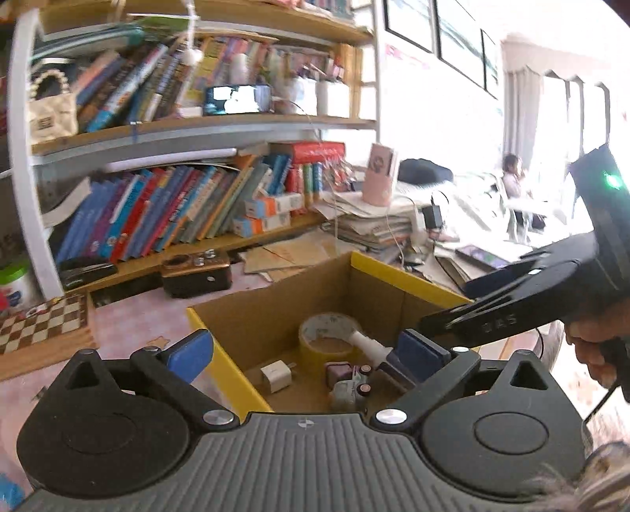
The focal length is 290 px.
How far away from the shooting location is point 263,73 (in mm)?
617

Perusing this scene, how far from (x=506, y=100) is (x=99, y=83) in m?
3.900

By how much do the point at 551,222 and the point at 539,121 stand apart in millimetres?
1428

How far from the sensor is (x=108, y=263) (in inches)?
20.36

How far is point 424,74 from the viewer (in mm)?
1364

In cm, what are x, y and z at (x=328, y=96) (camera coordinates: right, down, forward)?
(6.2, -42.4, 66.9)

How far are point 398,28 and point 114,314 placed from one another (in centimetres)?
166.9

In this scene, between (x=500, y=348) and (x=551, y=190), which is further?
(x=551, y=190)

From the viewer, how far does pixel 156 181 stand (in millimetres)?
567

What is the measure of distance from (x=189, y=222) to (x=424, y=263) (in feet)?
1.754

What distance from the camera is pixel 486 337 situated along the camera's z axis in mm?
144

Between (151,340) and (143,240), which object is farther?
(143,240)

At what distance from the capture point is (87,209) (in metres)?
0.483

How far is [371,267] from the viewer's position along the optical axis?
1.249 feet

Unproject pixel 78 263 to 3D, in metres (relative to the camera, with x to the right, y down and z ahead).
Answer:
(-0.464, 0.002, 0.474)

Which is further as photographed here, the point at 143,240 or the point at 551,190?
the point at 551,190

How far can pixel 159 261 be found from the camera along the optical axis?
576mm
